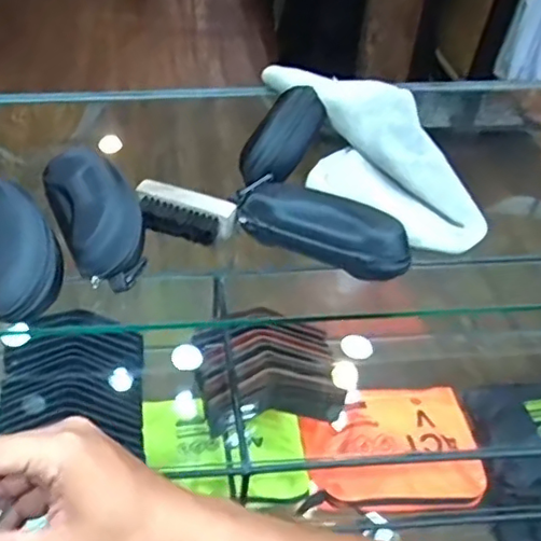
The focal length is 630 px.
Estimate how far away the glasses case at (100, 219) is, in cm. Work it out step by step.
Edge pixels: (70, 148), (130, 287)
Real size across the line of sight ≈ 13.9 cm
Size in the image = √((130 - 70)² + (287 - 148)²) = 151 px
Depth = focal length · real size / size in the image = 630 · 13.9 / 151 = 58.0 cm
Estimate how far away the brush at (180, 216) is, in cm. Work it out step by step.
Edge pixels: (137, 194), (236, 222)
Real size across the line of sight ≈ 9.8 cm
Size in the image = √((236 - 137)² + (222 - 194)²) = 103 px
Depth = focal length · real size / size in the image = 630 · 9.8 / 103 = 59.9 cm
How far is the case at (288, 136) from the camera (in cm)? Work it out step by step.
Edge pixels: (314, 90), (247, 186)
Real size across the line of sight ≈ 12.2 cm
Size in the image = √((314 - 247)² + (186 - 90)²) = 117 px
Depth = focal length · real size / size in the image = 630 · 12.2 / 117 = 65.7 cm
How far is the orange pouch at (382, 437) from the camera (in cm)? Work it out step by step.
Edge pixels: (302, 445), (477, 445)
Real size across the line of sight ≈ 30.3 cm
Size in the image = 477 - 302 = 175 px
Depth = focal length · real size / size in the image = 630 · 30.3 / 175 = 109.1 cm
